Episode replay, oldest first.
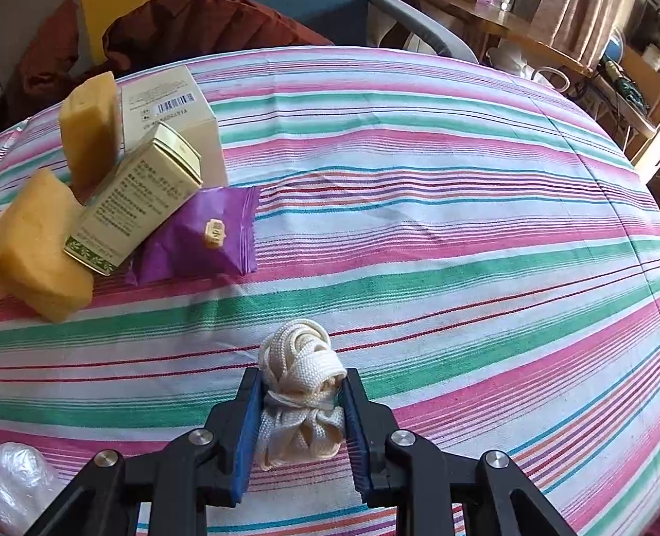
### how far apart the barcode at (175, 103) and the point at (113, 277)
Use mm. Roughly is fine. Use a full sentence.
The barcode at (175, 103) and the point at (113, 277) are 104 mm apart.

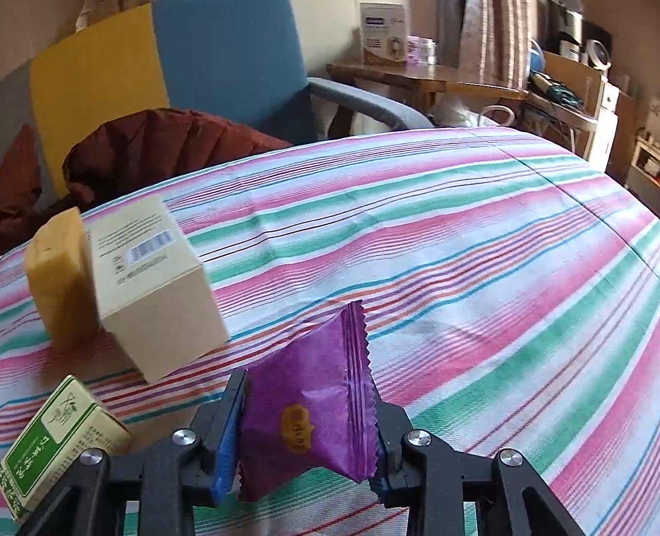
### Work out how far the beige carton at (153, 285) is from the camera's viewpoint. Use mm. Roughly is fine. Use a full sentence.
The range from the camera to the beige carton at (153, 285) is 111 mm.

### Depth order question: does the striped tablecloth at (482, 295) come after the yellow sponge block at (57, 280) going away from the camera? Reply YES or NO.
YES

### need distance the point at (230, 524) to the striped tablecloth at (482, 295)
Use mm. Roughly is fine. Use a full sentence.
The point at (230, 524) and the striped tablecloth at (482, 295) are 171 mm apart.

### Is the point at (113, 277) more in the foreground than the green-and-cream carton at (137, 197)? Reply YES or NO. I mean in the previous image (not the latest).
NO

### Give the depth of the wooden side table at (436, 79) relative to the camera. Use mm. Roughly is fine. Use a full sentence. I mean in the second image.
The depth of the wooden side table at (436, 79) is 672 mm.

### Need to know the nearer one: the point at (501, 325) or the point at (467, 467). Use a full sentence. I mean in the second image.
Depth-wise, of the point at (501, 325) and the point at (467, 467), the nearer is the point at (467, 467).

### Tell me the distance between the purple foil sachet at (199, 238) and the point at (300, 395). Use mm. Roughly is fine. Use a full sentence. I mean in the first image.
The distance of the purple foil sachet at (199, 238) from the point at (300, 395) is about 77 mm.

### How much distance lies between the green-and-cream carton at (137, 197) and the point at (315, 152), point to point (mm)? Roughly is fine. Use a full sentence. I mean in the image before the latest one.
The direct distance between the green-and-cream carton at (137, 197) and the point at (315, 152) works out to 121 mm.

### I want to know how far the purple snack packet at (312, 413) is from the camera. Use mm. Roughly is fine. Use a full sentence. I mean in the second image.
The depth at the purple snack packet at (312, 413) is 76 mm.

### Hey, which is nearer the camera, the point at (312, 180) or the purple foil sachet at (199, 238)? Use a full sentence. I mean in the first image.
Of the point at (312, 180) and the purple foil sachet at (199, 238), the one in front from the camera's view is the purple foil sachet at (199, 238).

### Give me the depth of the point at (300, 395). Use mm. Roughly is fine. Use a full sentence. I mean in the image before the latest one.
The camera sees the point at (300, 395) at a depth of 98 mm.

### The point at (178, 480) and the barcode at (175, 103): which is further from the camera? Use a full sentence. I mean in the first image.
Depth comparison of the point at (178, 480) and the barcode at (175, 103): the farther is the barcode at (175, 103).

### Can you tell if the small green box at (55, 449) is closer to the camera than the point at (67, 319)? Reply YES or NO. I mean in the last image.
YES

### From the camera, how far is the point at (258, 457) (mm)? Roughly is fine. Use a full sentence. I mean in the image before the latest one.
The distance from the camera to the point at (258, 457) comes out to 93 mm.

